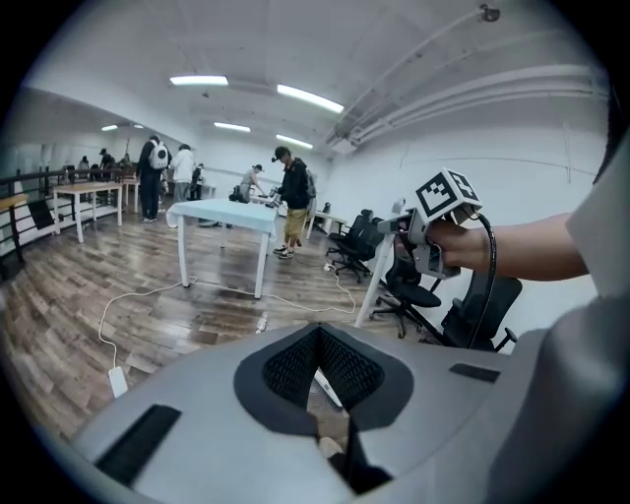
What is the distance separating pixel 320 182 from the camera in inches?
236.21

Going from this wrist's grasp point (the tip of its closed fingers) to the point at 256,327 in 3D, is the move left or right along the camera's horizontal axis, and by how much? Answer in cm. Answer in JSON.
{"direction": "left", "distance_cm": 47.1}

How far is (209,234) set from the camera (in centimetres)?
239.6

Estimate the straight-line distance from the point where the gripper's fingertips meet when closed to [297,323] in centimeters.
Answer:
122.8

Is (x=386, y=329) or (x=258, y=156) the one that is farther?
(x=258, y=156)

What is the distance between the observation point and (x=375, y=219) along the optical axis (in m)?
2.668

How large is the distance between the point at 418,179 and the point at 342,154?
418.9 cm

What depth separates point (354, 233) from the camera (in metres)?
3.057

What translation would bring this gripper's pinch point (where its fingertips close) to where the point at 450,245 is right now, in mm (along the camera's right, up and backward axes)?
(194, 60, -72)

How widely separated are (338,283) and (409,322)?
1073 mm

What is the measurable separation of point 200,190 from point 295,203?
5.231m

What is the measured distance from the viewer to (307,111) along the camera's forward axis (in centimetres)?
320.9

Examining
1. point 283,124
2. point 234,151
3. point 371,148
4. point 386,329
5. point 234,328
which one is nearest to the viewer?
point 234,328

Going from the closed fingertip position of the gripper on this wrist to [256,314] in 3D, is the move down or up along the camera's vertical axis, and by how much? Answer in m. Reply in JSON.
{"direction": "down", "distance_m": 0.484}

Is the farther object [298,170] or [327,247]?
[327,247]

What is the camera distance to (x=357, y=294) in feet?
6.295

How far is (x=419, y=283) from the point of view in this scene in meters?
1.770

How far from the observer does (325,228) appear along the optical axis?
5626 millimetres

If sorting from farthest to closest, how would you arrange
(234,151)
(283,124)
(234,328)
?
(234,151), (283,124), (234,328)

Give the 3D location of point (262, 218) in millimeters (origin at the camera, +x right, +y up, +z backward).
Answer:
(-424, 249, -1095)

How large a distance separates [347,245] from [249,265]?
1.579m

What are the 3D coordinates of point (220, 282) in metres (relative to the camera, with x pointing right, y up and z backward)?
(-0.992, -0.329, -1.360)

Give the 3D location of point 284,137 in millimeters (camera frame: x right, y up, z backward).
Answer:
(-1066, 3723, -4151)

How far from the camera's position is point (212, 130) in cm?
407.7

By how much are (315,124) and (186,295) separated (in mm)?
5263

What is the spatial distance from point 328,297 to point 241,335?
102.0 cm

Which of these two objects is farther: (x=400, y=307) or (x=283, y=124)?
(x=283, y=124)
